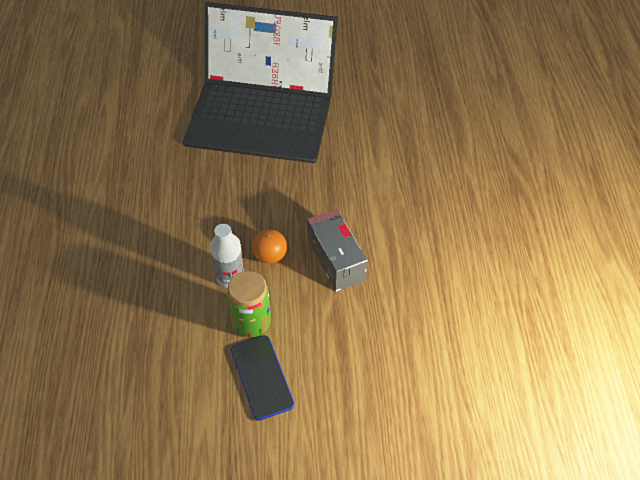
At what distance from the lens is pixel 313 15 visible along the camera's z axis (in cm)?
171.4

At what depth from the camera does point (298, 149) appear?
5.598ft

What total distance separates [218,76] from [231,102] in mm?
80

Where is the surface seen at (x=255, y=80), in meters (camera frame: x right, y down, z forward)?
(-0.150, -0.372, 1.810)

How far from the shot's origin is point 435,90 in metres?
1.834

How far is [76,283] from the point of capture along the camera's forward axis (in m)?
1.514

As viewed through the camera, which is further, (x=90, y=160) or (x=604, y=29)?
(x=604, y=29)

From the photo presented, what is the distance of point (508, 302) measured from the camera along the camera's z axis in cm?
149.3

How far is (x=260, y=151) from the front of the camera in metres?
1.702

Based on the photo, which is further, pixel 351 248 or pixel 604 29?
pixel 604 29

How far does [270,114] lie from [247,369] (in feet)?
2.093

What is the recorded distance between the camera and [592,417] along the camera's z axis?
1.356m

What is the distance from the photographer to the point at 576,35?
1.953 metres

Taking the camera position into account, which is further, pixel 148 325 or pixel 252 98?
pixel 252 98

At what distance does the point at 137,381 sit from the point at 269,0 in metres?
1.104

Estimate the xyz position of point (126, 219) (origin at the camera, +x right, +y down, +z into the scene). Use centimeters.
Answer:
(-40.1, -4.2, 160.6)

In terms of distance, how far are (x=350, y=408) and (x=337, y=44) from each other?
0.965 meters
